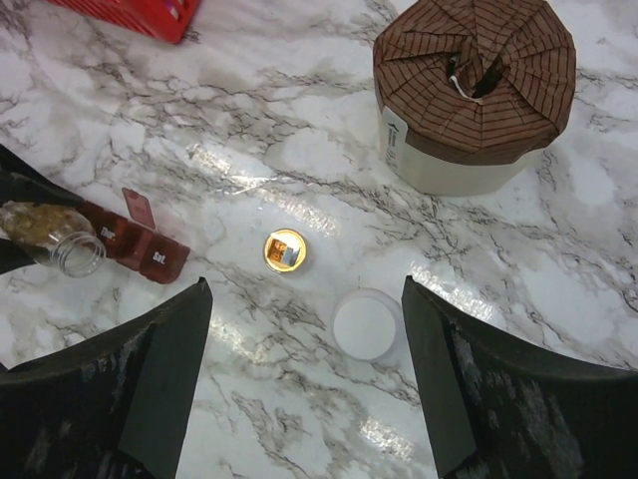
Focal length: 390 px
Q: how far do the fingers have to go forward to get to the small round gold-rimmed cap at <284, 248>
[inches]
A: Around 5.1 inches to go.
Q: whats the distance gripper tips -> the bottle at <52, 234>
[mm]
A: About 261 millimeters straight-line.
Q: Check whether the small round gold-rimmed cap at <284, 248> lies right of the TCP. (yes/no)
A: no
